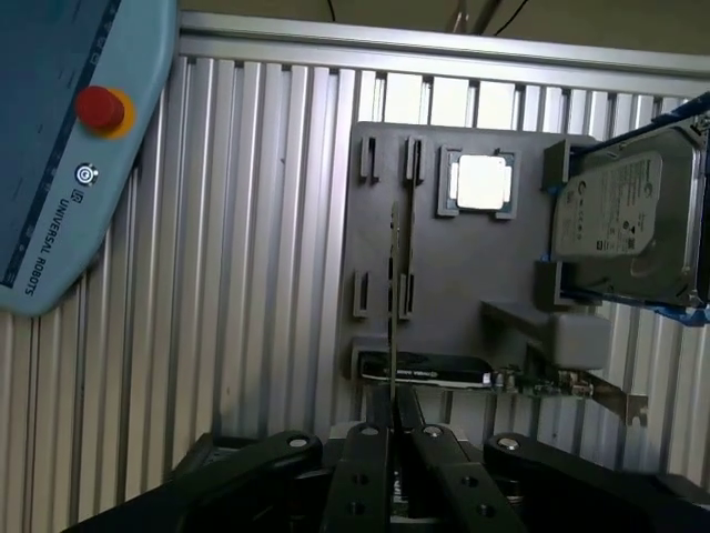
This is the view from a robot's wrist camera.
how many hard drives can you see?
one
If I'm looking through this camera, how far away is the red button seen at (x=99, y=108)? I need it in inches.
About 12.0 in.
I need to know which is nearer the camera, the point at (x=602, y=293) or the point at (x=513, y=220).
The point at (x=602, y=293).
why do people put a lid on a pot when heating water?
It keeps the heat in so the water boils faster.
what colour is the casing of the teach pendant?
light blue
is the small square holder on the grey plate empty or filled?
filled
